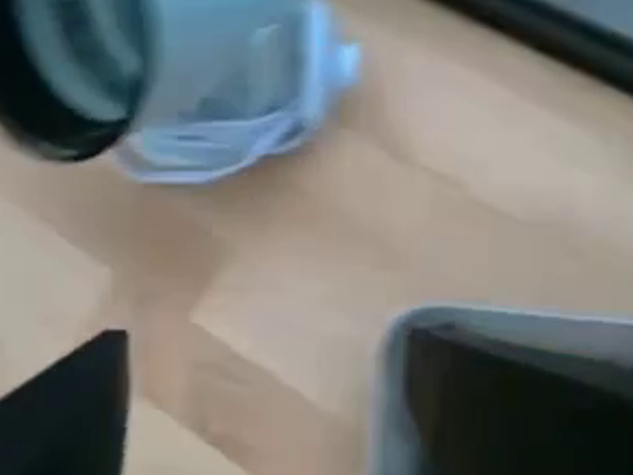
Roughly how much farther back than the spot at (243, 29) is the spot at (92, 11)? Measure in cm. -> 5.1
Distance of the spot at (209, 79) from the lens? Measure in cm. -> 28.8
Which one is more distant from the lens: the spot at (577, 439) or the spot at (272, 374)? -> spot at (272, 374)
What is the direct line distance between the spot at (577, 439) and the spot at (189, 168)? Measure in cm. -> 33.2
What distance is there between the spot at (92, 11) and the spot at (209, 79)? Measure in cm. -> 9.9
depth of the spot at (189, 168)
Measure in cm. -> 38.3
